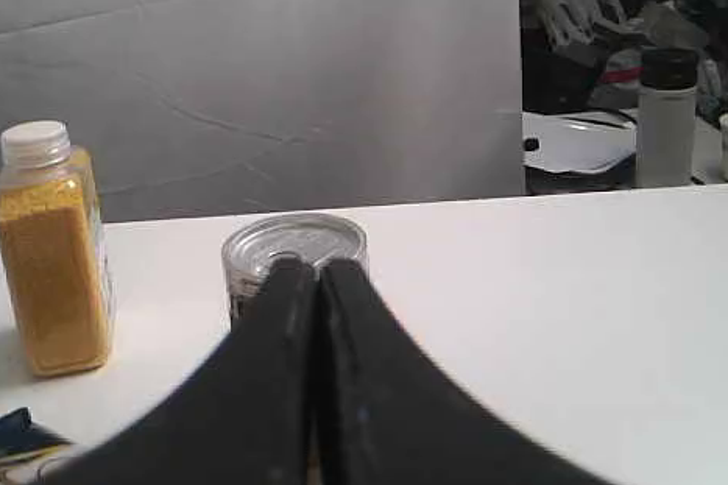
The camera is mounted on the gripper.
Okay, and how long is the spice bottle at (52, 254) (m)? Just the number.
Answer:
0.169
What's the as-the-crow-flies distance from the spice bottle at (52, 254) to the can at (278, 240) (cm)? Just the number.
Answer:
16.7
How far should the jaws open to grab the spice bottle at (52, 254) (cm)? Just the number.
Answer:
6.2
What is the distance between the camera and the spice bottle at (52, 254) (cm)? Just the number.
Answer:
48.5
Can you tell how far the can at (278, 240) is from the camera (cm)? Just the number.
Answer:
40.5
